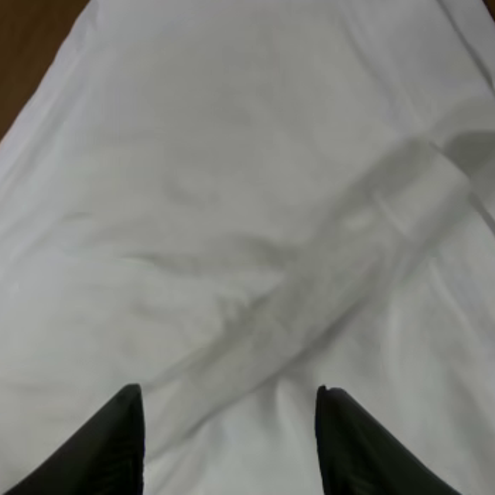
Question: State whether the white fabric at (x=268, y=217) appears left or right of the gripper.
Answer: Right.

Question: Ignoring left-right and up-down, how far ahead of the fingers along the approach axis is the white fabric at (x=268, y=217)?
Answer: Around 0.117 m.

